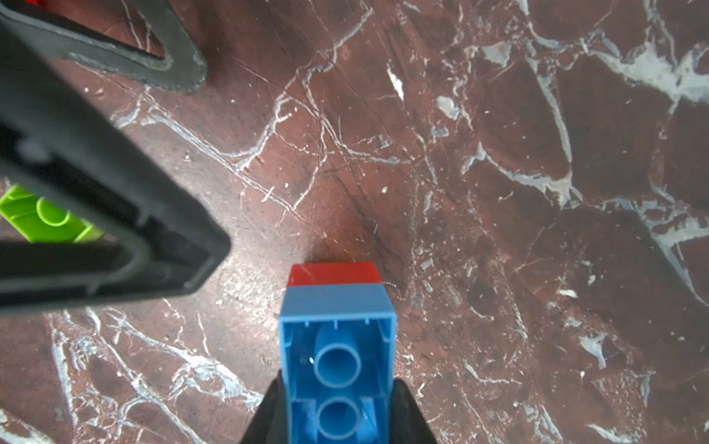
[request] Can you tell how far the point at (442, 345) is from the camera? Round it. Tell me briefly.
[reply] It's 18 centimetres away.
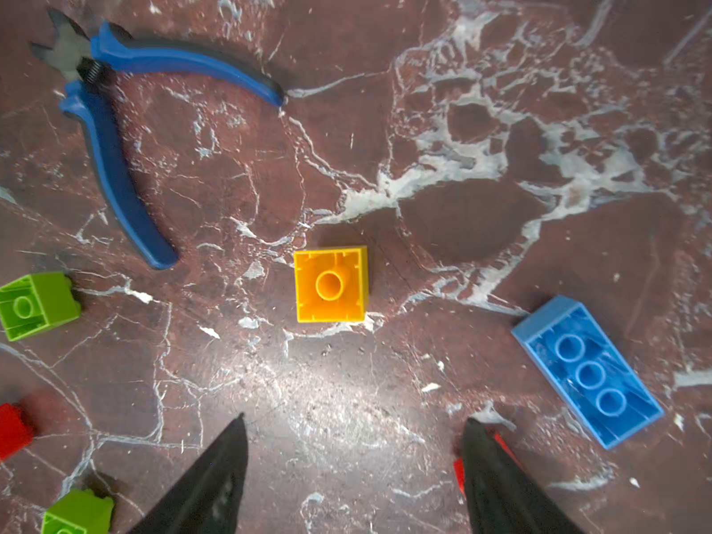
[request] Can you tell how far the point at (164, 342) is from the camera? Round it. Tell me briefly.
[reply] It's 20 centimetres away.
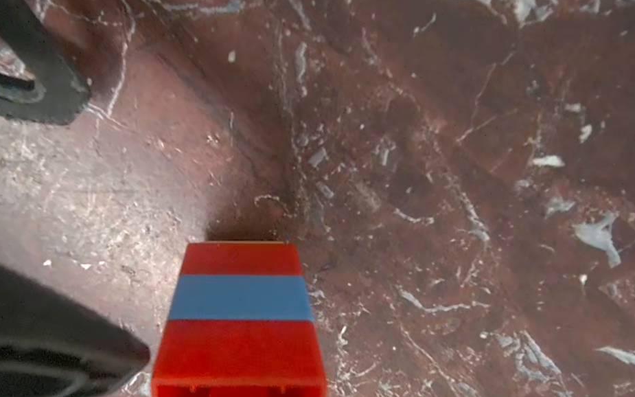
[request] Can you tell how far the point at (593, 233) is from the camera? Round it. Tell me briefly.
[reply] It's 20 centimetres away.
